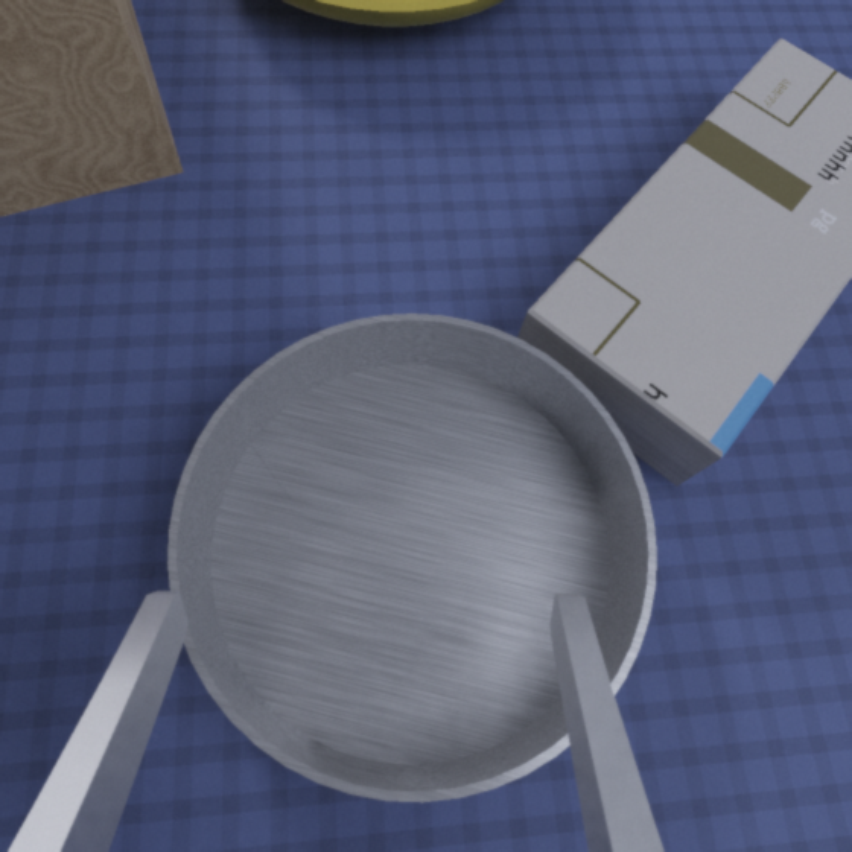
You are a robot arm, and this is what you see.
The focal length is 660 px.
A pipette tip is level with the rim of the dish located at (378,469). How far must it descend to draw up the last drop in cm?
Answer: ~1.8 cm
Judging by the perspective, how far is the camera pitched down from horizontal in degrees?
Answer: ~69 deg
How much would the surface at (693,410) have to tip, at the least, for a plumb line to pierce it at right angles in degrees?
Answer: ~0 deg
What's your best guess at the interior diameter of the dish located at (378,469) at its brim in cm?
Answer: ~9.0 cm
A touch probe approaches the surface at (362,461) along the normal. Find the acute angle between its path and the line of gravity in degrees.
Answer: ~0 deg
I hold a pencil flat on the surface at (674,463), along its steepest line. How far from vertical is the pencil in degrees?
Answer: ~0 deg
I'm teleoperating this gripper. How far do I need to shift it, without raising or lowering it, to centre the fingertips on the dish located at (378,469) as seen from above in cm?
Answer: ~1.8 cm
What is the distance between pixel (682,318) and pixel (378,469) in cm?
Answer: ~7.4 cm
